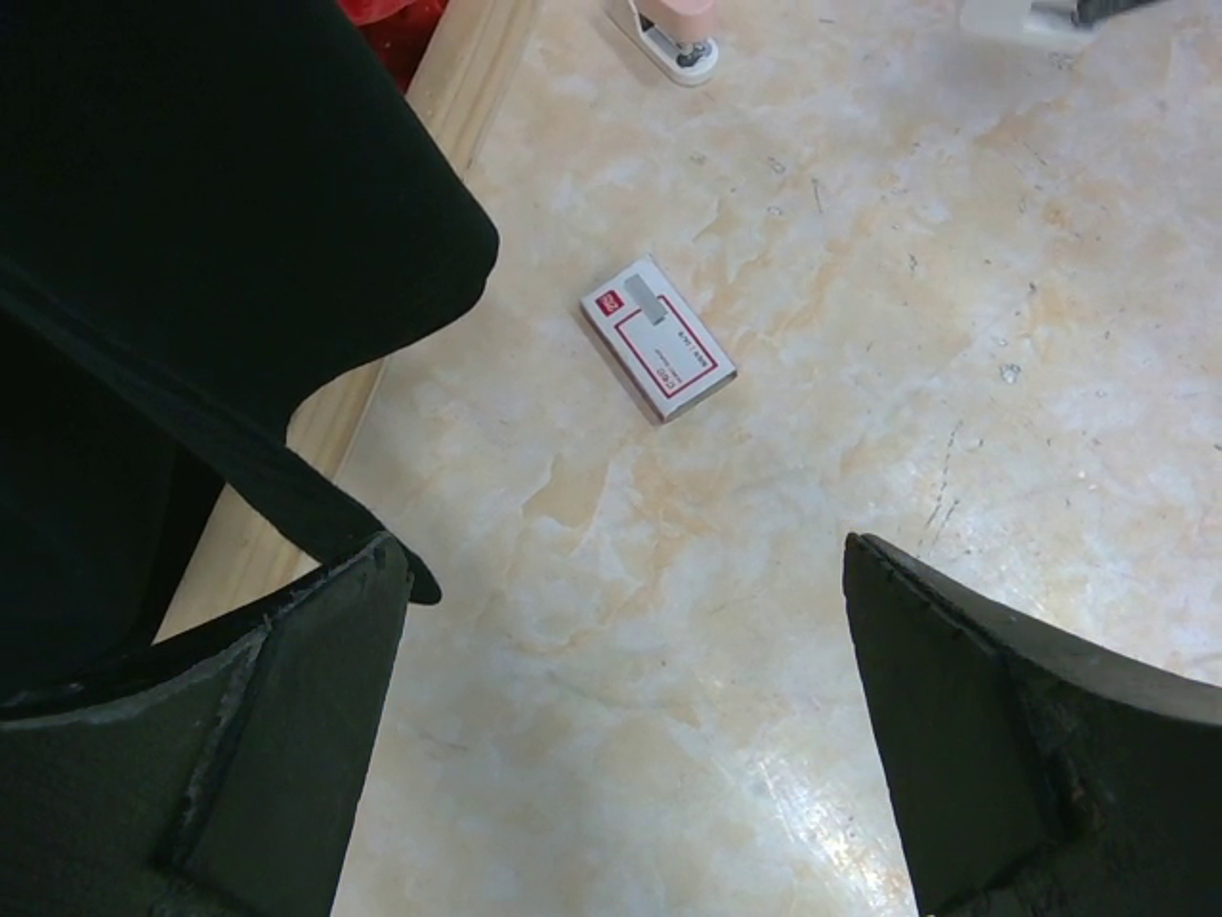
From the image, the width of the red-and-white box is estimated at 0.038 metres.
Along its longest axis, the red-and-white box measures 0.068 metres.
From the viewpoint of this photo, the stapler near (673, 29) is 0.350 metres away.
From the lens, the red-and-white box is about 0.331 metres away.
